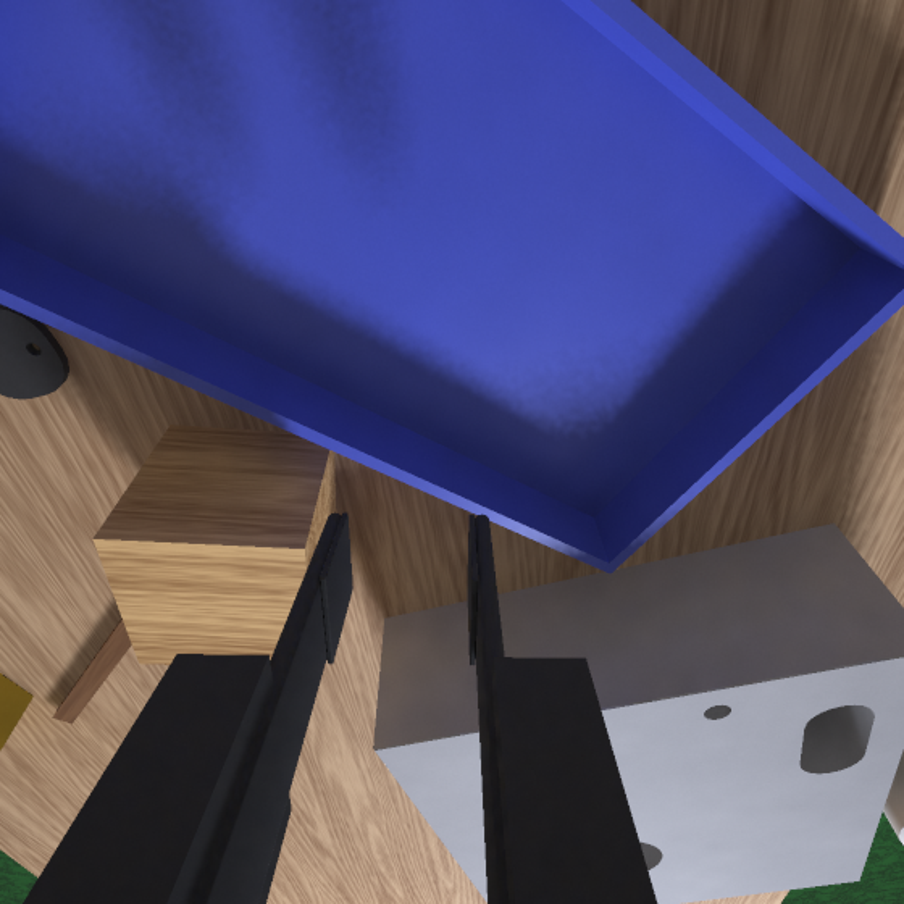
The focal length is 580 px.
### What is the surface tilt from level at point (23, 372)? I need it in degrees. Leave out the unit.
0

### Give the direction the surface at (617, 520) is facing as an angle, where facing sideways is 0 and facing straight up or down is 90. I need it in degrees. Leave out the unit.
0

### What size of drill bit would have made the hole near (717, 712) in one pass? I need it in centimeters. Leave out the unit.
0.9

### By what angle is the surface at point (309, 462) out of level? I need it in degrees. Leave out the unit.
90

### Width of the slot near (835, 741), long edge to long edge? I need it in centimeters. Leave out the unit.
2.2

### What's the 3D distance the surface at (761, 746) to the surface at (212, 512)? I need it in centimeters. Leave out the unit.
19.7

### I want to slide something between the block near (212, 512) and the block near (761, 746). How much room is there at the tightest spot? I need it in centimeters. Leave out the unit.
4.4

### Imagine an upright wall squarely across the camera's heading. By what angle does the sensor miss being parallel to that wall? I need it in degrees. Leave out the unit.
54

